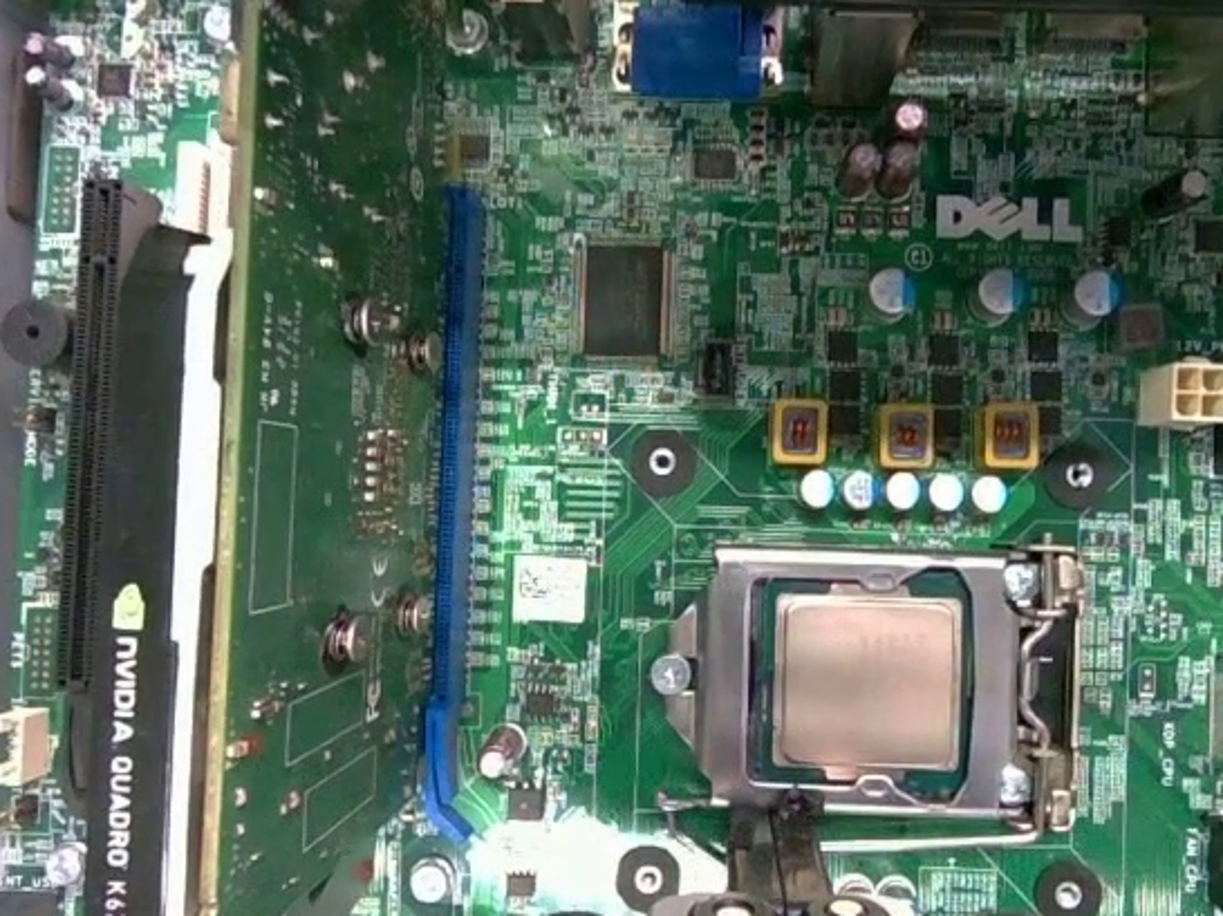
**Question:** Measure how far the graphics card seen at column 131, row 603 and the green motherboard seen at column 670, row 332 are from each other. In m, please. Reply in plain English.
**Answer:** The graphics card seen at column 131, row 603 and the green motherboard seen at column 670, row 332 sit about 0.097 m from each other.

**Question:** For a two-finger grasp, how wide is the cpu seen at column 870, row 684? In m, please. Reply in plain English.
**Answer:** The estimated width of the cpu seen at column 870, row 684 is 0.032 m.

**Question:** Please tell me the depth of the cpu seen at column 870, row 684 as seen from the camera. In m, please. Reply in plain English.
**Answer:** Looking through the camera, the cpu seen at column 870, row 684 is about 0.155 m away.

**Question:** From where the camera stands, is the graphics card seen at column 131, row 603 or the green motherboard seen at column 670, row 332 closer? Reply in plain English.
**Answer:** When the graphics card seen at column 131, row 603 and the green motherboard seen at column 670, row 332 are compared by distance to the camera, the closer is the graphics card.

